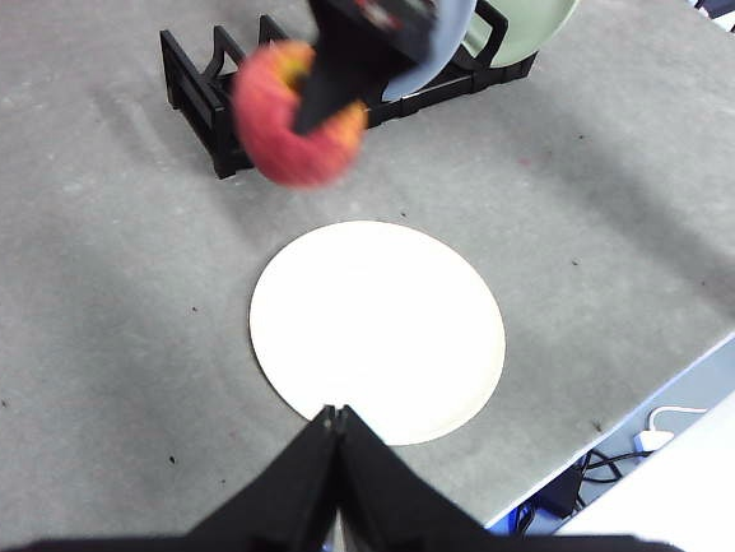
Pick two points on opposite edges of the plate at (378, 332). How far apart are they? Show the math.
Physical size ≈ 20.9 cm
Edge pixels: (255, 290), (502, 369)
Size in the image = √((502 - 255)² + (369 - 290)²) = 259 px
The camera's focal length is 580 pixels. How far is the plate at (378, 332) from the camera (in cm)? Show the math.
Distance = focal length · physical size / size in the image = 580 · 20.9 / 259 = 46.8 cm
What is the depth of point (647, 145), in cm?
64.7
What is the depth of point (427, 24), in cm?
33.3
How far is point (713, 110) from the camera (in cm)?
69.9
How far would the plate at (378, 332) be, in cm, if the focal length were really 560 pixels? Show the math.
Distance = focal length · physical size / size in the image = 560 · 20.9 / 259 = 45.2 cm
